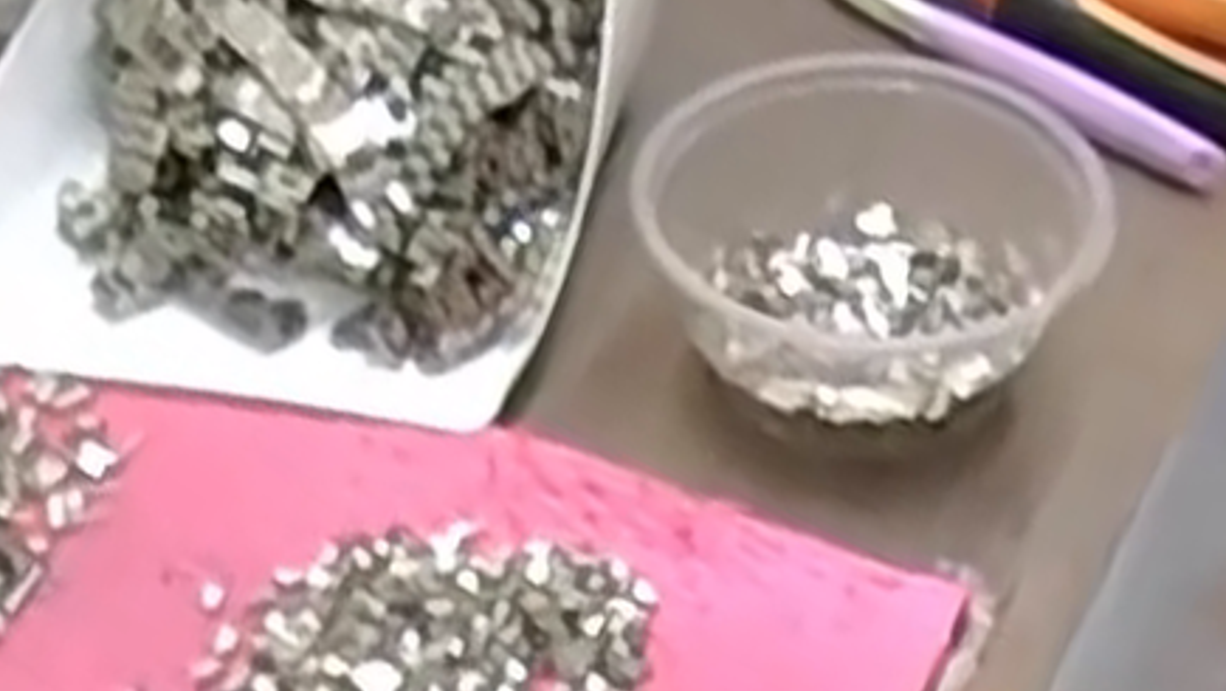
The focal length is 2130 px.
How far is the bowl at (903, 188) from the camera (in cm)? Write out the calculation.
Opposite edges: (631, 219), (1116, 219)
Real size ≈ 11.5 cm
Apparent size = 1116 − 631 = 485 px
Depth = focal length × real size ÷ apparent size = 2130 × 11.5 ÷ 485 = 50.5 cm
